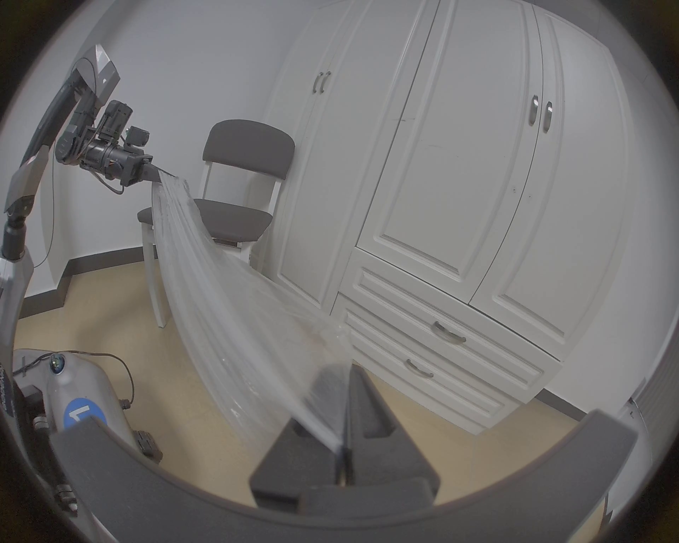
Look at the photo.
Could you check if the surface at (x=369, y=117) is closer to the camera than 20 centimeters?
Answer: no
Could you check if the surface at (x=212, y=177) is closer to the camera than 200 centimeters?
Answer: yes
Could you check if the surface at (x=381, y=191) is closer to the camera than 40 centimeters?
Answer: no
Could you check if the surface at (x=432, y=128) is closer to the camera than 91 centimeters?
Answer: yes
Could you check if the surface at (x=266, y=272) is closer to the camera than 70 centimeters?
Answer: no
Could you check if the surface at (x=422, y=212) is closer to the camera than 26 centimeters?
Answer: no
